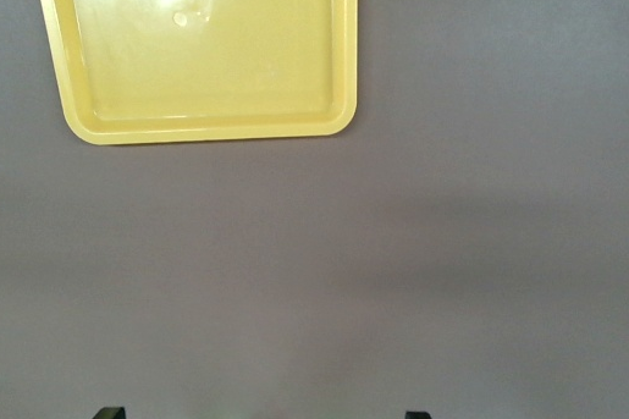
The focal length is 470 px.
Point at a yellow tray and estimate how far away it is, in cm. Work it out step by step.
Location: (180, 47)
Edges: (51, 48), (356, 48)
Apparent span = 356 - 51 = 305 px
True span ≈ 33.3 cm
Distance = focal length · true span / apparent span = 470 · 33.3 / 305 = 51.3 cm
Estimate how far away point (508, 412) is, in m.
0.75
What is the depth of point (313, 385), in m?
0.71
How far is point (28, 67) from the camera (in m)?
0.54
